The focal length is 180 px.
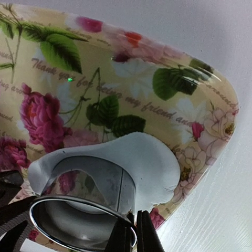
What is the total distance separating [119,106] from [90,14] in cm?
4.6

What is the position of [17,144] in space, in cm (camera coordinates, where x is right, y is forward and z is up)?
(-7.2, 10.5, -1.2)

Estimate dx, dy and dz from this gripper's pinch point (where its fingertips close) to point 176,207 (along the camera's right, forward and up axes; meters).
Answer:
(0.021, 0.003, 0.003)

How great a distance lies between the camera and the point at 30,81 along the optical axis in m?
0.085

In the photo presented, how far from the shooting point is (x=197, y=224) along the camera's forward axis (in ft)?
0.427

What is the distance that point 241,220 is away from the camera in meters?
0.126

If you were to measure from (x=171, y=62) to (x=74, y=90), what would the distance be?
0.047 m

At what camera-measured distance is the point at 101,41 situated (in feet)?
0.227

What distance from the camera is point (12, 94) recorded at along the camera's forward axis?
8.9cm

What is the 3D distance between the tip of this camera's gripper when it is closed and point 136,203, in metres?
0.015

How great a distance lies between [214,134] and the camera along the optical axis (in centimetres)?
7.8

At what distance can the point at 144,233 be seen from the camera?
0.225ft

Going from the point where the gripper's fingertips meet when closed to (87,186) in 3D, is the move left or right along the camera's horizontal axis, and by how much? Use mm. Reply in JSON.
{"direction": "left", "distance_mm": 27}

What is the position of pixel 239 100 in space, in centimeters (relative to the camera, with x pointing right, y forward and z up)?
(5.8, 8.0, 1.3)

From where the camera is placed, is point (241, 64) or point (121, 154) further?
point (121, 154)

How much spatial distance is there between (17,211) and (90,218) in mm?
46

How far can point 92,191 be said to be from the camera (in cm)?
8.0

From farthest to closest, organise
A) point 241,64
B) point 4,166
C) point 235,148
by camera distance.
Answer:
point 4,166
point 235,148
point 241,64

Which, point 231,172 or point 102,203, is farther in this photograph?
point 231,172

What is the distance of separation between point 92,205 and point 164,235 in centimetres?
10.7

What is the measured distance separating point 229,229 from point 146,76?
0.520 feet

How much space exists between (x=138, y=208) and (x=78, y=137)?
60 millimetres

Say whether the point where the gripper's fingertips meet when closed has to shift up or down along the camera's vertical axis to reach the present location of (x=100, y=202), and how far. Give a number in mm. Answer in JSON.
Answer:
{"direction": "up", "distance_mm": 17}

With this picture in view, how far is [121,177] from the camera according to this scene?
95mm

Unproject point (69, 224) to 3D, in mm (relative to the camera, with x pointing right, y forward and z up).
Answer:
(-37, 100, -62)

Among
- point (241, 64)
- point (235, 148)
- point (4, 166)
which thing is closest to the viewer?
point (241, 64)

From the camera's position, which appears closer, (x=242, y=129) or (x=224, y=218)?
(x=242, y=129)
